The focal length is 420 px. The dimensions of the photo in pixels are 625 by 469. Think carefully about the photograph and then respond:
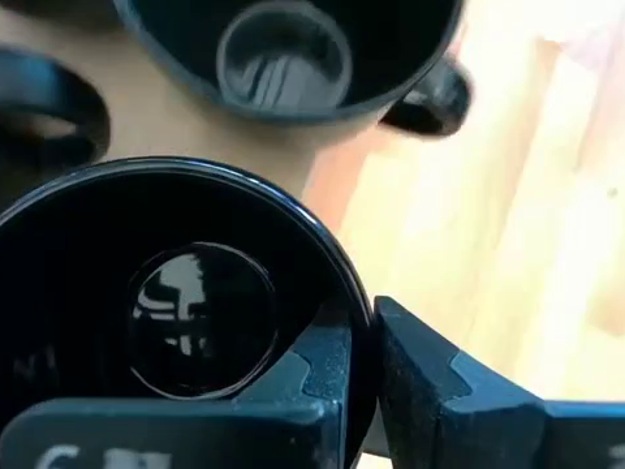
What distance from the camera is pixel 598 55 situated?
1.333 feet

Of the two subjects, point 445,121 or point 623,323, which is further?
point 623,323

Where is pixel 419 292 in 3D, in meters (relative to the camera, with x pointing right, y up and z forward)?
(0.093, -0.050, 0.364)

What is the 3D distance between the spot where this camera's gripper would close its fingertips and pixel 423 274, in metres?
0.272

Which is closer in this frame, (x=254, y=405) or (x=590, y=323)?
(x=254, y=405)

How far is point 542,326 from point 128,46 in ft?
1.253

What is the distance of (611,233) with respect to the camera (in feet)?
1.273

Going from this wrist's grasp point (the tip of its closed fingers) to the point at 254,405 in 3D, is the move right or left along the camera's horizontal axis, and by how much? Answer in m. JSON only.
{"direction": "left", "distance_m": 0.017}

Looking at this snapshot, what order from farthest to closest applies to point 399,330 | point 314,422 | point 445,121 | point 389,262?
point 389,262, point 445,121, point 399,330, point 314,422

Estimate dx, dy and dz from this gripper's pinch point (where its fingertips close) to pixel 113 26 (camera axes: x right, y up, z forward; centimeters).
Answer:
(-10.8, 12.0, 9.5)

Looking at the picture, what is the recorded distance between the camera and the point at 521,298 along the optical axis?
1.223 ft

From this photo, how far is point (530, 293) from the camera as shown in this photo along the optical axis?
37.4cm

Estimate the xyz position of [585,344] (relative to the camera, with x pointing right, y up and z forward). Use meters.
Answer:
(0.247, -0.100, 0.374)

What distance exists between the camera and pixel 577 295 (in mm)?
378

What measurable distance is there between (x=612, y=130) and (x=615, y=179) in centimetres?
4.7

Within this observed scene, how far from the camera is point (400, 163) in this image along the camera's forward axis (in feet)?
1.230

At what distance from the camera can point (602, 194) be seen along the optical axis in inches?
15.40

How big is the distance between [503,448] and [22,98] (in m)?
0.138

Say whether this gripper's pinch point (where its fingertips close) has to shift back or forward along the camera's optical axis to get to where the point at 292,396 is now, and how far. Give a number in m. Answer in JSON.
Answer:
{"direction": "back", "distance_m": 0.051}

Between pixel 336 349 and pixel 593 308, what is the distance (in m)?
0.399

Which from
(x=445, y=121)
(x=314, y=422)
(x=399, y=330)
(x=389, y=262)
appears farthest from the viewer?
(x=389, y=262)

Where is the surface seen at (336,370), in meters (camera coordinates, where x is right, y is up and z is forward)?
(0.004, -0.022, 0.066)

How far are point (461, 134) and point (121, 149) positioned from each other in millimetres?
293

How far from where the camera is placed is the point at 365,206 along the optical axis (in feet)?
1.207

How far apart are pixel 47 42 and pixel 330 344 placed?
0.221 m

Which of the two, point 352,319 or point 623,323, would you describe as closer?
point 352,319

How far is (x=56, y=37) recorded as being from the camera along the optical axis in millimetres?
210
